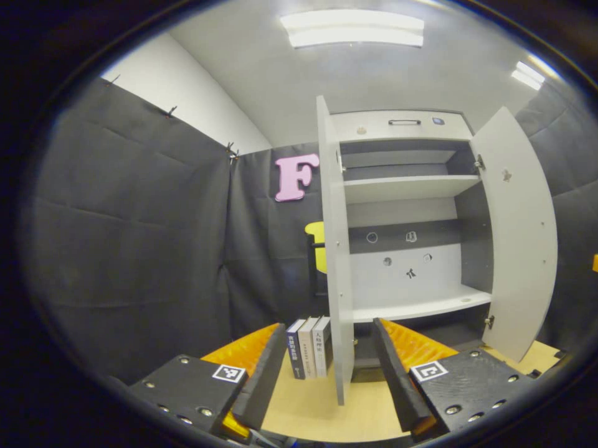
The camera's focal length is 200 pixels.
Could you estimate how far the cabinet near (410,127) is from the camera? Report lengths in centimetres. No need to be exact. Roughly 50 cm.
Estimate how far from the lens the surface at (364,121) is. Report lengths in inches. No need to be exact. Approximately 21 in.
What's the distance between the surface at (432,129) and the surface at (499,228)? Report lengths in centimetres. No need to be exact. Approximately 42 cm.
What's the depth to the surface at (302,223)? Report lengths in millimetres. The depth is 1022 mm.
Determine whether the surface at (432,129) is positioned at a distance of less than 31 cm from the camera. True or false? False
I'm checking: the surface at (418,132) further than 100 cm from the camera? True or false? False
